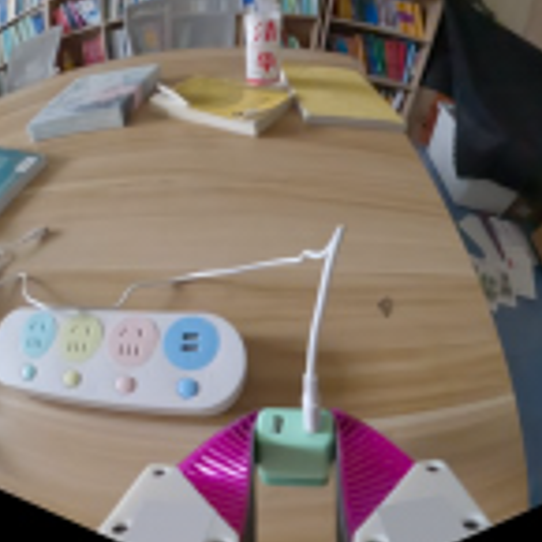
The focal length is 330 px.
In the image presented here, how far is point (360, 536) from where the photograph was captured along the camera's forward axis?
59mm

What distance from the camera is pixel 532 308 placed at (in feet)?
3.871

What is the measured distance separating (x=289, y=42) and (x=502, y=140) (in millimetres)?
1293

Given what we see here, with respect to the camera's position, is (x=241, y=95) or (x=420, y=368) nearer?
(x=420, y=368)

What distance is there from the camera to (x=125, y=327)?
0.762 feet

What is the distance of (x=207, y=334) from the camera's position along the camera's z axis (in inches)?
9.21

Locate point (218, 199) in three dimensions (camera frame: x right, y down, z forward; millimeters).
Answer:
(-60, -82, 368)

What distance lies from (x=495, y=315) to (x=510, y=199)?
78.4 centimetres

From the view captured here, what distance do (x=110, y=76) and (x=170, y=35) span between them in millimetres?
800

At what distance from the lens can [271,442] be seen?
123mm

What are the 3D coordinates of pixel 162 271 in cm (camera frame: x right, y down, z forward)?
(-10.5, -0.1, 30.5)

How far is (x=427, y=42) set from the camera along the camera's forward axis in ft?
4.526

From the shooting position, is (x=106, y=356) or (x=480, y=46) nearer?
(x=106, y=356)

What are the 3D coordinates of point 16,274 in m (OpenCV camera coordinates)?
(-0.296, 0.000, 0.291)

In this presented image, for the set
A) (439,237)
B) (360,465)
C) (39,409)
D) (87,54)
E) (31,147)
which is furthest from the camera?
(87,54)

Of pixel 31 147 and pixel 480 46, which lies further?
pixel 480 46

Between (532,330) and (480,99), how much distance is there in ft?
3.803

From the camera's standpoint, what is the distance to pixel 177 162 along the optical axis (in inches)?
16.10

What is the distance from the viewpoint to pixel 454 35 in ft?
3.843

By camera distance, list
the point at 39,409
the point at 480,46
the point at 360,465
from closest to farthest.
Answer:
the point at 360,465 → the point at 39,409 → the point at 480,46

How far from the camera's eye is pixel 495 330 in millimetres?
283

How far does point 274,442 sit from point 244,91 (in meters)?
0.546

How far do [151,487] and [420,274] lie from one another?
0.317m
